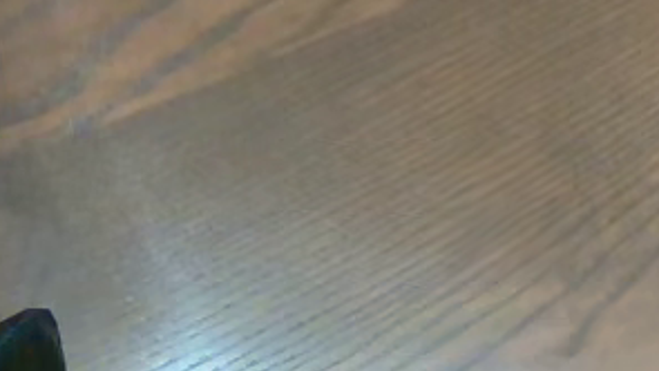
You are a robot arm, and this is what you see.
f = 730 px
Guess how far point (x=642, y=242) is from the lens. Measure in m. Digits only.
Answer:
0.336
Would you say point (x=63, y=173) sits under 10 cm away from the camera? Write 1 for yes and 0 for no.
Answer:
0
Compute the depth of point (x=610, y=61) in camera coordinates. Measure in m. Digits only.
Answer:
0.327
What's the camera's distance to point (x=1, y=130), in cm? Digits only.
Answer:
31.2
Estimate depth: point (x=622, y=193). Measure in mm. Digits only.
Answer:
333
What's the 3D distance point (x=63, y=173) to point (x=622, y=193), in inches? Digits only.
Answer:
9.8
